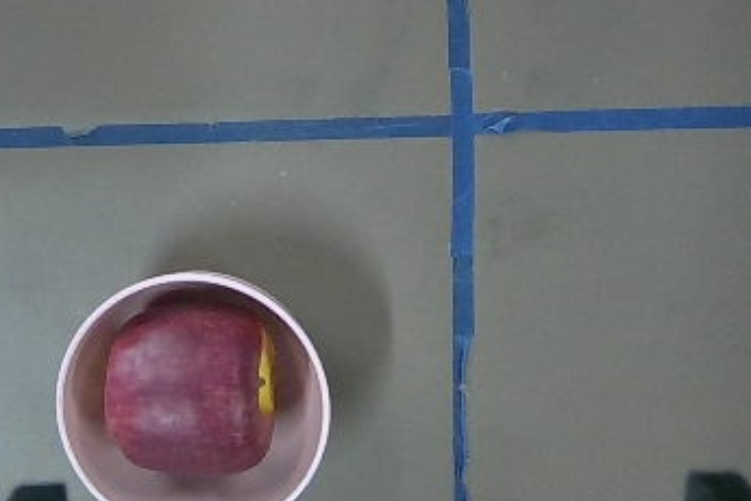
If the apple were nudged toward the picture's centre line, which way would it travel, left or right?
Right
If the arm reached for the image centre instead of the apple, which way would it need to shift to reach the apple, left or right?
Left
